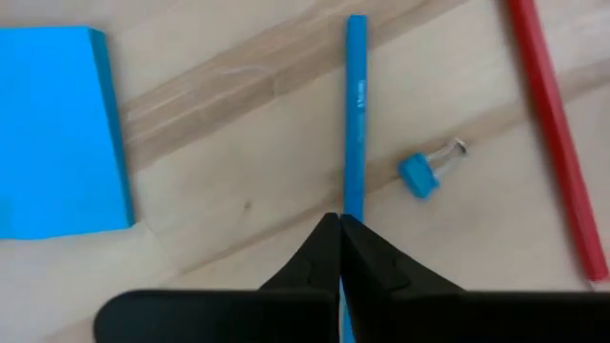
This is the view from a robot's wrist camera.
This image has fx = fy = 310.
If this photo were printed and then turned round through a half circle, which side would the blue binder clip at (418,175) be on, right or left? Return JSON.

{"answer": "left"}

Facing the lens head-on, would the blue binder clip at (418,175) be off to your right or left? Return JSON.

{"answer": "left"}

